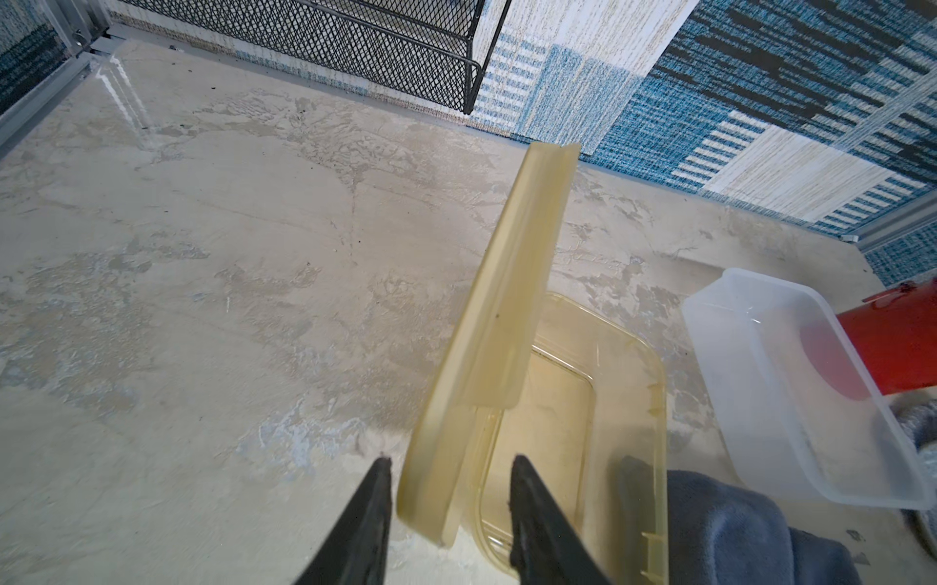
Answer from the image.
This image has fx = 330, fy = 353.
What vertical offset, in the gripper frame, lies between the blue-grey cloth at [733, 539] and the gripper's approach axis? Tell me briefly.

Approximately 5.1in down.

How much further along its pointing direction must the tool tip go to reach the level of the blue-grey cloth at [733, 539]? Tell me briefly.

Something like 1.9in.

Where's the blue-grey cloth at [733, 539] relative to the claw, left or right? Tell me briefly.

Right!

